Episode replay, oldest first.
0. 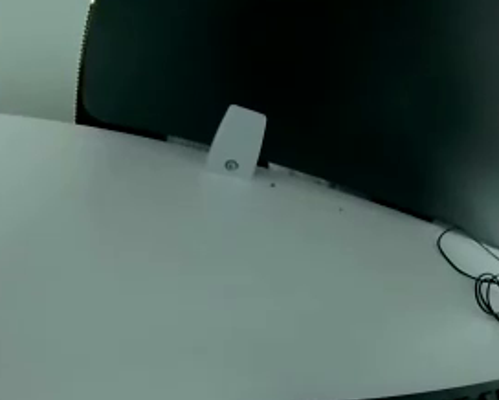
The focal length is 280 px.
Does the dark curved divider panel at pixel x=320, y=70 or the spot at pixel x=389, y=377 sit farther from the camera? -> dark curved divider panel at pixel x=320, y=70
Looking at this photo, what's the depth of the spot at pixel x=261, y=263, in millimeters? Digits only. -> 181
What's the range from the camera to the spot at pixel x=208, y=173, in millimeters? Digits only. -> 250
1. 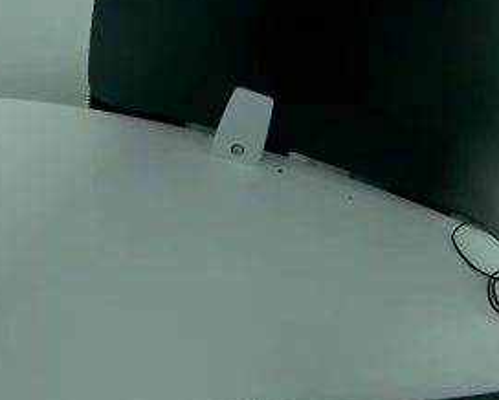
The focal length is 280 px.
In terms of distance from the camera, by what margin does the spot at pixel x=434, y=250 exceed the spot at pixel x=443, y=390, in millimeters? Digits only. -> 118
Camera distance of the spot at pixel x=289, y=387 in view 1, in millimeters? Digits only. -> 114
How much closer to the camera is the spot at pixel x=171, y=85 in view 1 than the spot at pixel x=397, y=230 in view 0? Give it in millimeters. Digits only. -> 42
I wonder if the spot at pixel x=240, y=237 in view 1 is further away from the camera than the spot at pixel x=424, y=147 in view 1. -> No
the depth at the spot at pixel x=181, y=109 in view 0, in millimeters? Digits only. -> 244
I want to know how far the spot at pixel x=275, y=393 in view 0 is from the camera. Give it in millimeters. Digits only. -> 113
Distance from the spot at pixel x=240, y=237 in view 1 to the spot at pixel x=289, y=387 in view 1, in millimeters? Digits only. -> 99
